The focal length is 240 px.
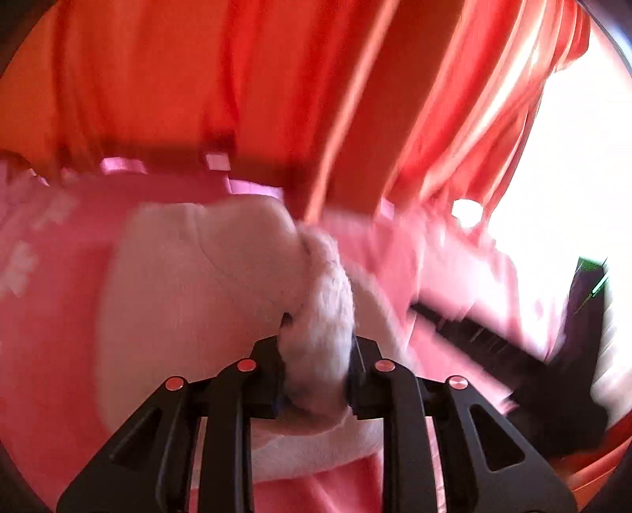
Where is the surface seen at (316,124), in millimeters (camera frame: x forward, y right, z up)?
(335, 4, 207)

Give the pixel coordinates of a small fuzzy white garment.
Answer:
[198,300]

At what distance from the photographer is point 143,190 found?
1.056 feet

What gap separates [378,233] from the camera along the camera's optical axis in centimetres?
45.8

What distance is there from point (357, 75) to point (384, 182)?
0.21 meters

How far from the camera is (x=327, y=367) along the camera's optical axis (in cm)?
7.8

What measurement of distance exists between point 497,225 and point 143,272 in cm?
102.1

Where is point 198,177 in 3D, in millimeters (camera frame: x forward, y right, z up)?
(392, -211, 149)

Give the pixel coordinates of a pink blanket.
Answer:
[47,316]

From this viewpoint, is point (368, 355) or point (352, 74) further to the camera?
point (352, 74)

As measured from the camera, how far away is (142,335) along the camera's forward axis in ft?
0.41

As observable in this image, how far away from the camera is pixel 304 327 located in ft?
0.27

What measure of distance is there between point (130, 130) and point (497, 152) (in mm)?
902

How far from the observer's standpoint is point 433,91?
0.28m

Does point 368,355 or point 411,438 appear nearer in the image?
point 411,438

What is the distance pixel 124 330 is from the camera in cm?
12.2

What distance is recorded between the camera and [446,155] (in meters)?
0.46

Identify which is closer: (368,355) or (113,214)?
(368,355)

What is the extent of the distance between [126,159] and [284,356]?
1.591 feet
